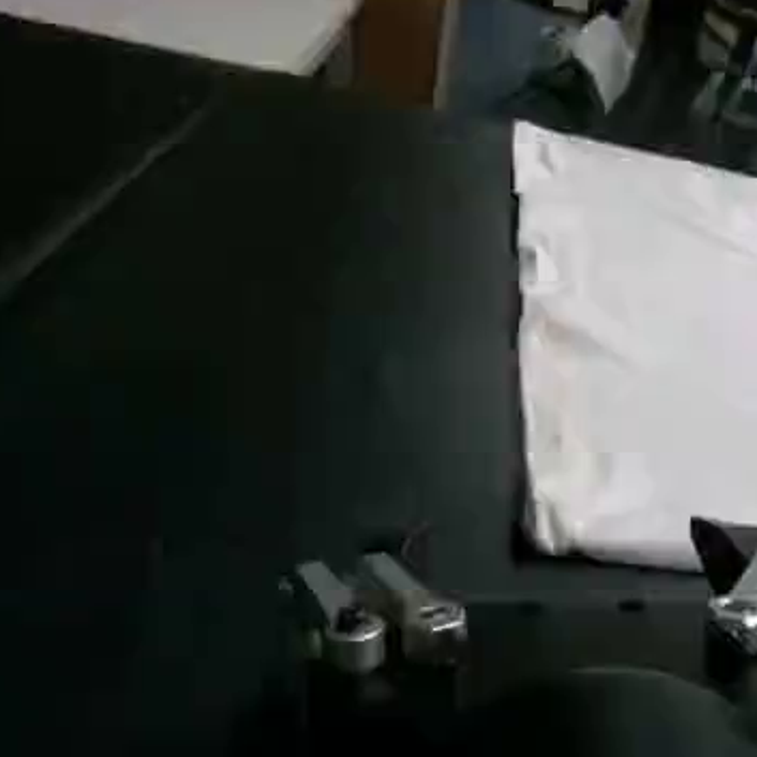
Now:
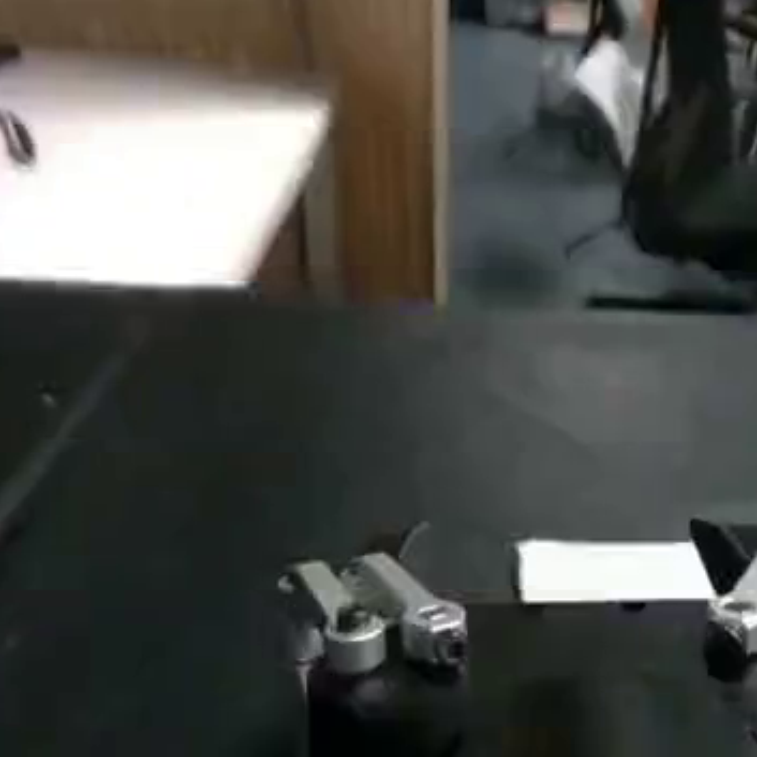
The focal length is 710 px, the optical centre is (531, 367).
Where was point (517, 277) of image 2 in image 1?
hidden
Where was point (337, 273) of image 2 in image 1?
hidden
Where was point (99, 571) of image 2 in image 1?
[225, 171]
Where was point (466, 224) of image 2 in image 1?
hidden
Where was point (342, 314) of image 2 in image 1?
[368, 99]
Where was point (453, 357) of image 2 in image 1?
[443, 131]
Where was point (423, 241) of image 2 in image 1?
hidden
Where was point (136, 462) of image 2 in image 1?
[239, 135]
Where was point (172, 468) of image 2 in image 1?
[262, 142]
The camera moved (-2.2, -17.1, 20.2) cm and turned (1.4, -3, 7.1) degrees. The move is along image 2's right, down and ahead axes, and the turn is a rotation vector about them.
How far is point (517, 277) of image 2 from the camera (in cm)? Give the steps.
Same point in image 1: hidden, so can't triangulate
Estimated depth ≈ 234.1 cm
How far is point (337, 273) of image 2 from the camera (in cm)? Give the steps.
Same point in image 1: hidden, so can't triangulate
Estimated depth ≈ 108.1 cm
